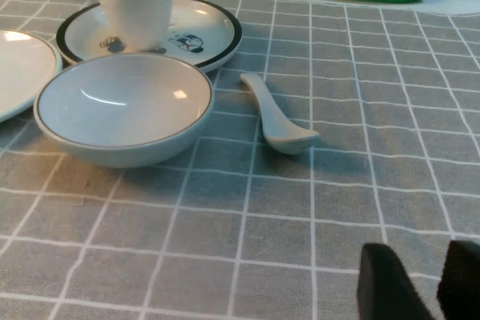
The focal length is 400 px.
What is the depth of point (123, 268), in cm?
24.4
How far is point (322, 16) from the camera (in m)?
0.53
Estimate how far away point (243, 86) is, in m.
0.40
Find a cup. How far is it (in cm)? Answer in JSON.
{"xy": [138, 17], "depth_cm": 39.0}
